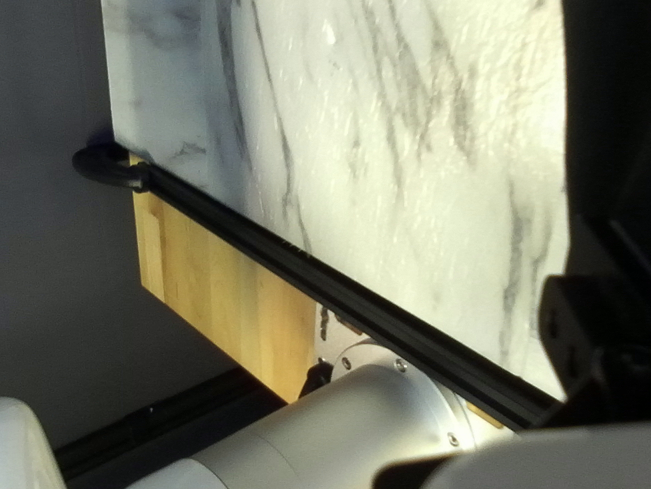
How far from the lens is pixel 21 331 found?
73.9 cm

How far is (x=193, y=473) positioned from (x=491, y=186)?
21.6 centimetres

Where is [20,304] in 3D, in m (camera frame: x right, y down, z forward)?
(-0.304, 0.060, 0.727)

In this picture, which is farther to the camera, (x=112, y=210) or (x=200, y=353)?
(x=200, y=353)

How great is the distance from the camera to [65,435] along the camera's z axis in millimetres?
825

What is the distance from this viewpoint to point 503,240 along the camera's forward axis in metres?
0.388

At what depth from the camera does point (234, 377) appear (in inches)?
38.07

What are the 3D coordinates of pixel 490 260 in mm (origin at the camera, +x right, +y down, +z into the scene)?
(89, 9, 398)

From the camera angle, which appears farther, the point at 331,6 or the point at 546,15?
the point at 331,6

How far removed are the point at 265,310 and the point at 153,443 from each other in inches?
14.15

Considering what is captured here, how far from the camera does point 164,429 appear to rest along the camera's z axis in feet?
2.931

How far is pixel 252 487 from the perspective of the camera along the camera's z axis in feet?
1.263

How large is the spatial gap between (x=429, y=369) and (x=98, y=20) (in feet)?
1.459

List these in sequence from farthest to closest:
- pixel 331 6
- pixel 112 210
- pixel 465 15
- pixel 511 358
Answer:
pixel 112 210
pixel 331 6
pixel 511 358
pixel 465 15

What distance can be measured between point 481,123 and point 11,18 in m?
0.444

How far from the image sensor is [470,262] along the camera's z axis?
16.12 inches

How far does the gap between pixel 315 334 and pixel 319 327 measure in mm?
12

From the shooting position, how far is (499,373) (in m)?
0.414

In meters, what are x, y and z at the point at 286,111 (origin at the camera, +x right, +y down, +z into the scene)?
(-0.026, -0.088, 0.496)

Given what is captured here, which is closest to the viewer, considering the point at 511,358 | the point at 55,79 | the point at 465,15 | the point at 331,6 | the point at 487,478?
the point at 487,478

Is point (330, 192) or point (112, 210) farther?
point (112, 210)

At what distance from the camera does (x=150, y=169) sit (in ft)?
2.139
